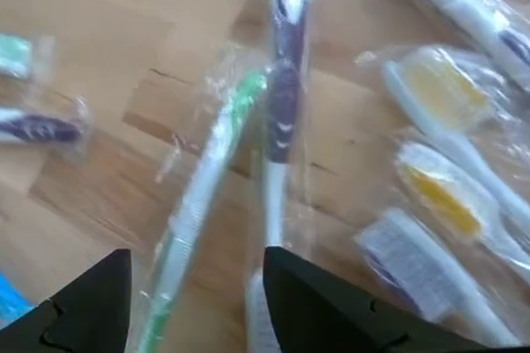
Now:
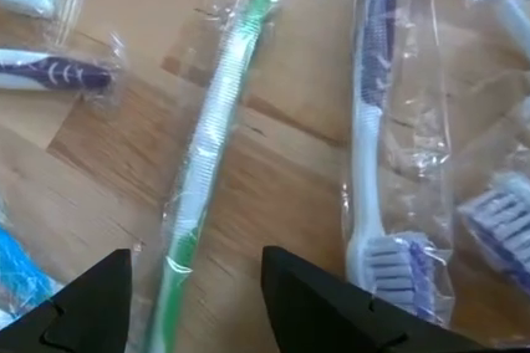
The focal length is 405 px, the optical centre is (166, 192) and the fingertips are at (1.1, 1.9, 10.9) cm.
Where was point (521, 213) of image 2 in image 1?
[397, 241]
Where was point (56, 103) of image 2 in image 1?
[33, 154]
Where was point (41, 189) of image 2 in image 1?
[22, 229]
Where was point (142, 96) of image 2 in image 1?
[106, 146]
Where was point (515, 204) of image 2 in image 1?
[393, 234]
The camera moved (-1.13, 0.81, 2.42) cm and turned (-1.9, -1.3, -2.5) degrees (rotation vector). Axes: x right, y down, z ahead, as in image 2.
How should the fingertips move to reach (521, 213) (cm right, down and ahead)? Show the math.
Match in image 1: (397, 241)
Lens distortion: small
Without the rotation = (397, 241) rotated by (1.9, 1.3, 2.5) degrees = (406, 238)
Disparity in x = 406 - 521 = -115 px
Pixels from centre = 406 - 166 = 240 px
Depth = (focal length · move right - pixels from centre · move ahead) / disparity = (405 · (-1.13) - 240 · 2.42) / (-115) = (-457.65 - 580.8) / (-115) = -1038.45 / (-115) = 9.0 cm
Right of the camera ≈ 8.1 cm
Down from the camera ≈ 0.5 cm
From the fingertips = (right, down, depth) - fingertips = (8.1, 0.5, 9.0) - (1.1, 1.9, 10.9) = (7.0, -1.4, -1.9) cm
If I closed now, would that point be between the fingertips? no
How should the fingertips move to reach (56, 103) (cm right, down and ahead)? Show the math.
Match in image 1: (33, 154)
Lens distortion: small
Without the rotation = (33, 154) rotated by (1.9, 1.3, 2.5) degrees = (45, 135)
Disparity in y = 135 - 103 = 32 px
Pixels from centre = 135 - 192 = -57 px
Depth = (focal length · move down - pixels from centre · move ahead) / disparity = (405 · 0.81 - (-57) · 2.42) / 32 = (328.05 - (-137.94)) / 32 = 465.99 / 32 = 14.6 cm
Right of the camera = (x - centre x) · depth / focal length = (56 - 166) · 14.6 / 405 = -4.0 cm
Down from the camera = (y - centre y) · depth / focal length = (103 - 192) · 14.6 / 405 = -3.2 cm
From the fingertips = (right, down, depth) - fingertips = (-4.0, -3.2, 14.6) - (1.1, 1.9, 10.9) = (-5.1, -5.1, 3.7) cm
If I closed now, would that point be between the fingertips? no
